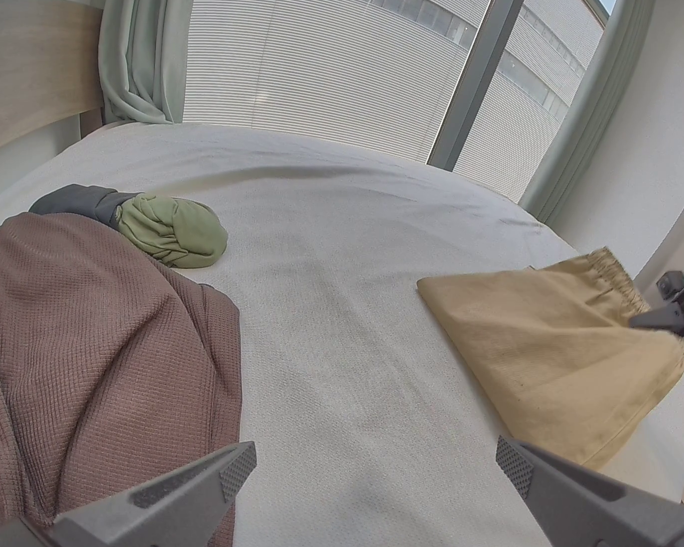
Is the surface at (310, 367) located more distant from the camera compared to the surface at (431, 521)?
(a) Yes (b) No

a

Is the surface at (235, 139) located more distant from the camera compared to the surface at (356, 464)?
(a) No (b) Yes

b

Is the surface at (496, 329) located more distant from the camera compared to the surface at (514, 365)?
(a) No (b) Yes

b

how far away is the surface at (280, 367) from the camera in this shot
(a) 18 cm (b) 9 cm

a

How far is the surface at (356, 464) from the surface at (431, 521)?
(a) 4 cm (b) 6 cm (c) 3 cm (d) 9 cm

b

